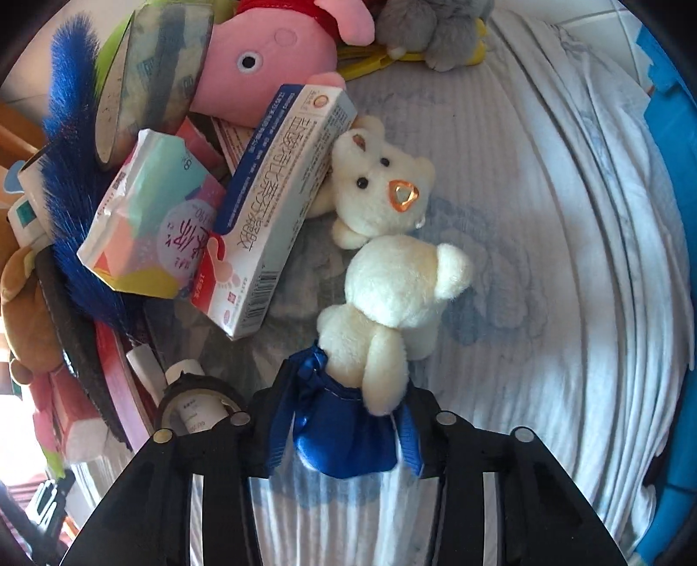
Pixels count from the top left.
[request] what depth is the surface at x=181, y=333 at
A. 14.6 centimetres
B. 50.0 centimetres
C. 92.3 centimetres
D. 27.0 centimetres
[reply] A
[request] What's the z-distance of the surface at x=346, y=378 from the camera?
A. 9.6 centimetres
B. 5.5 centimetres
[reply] A
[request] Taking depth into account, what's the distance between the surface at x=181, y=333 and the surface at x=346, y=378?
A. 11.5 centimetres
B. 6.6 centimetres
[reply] A
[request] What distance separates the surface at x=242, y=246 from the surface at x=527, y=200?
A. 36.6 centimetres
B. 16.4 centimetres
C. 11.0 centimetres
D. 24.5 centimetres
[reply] B
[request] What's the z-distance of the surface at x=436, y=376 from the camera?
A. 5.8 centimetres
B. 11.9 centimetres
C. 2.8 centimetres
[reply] B
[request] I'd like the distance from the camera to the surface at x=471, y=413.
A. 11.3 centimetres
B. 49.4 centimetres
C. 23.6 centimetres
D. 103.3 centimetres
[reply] A
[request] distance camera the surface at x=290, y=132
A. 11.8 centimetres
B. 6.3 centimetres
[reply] A
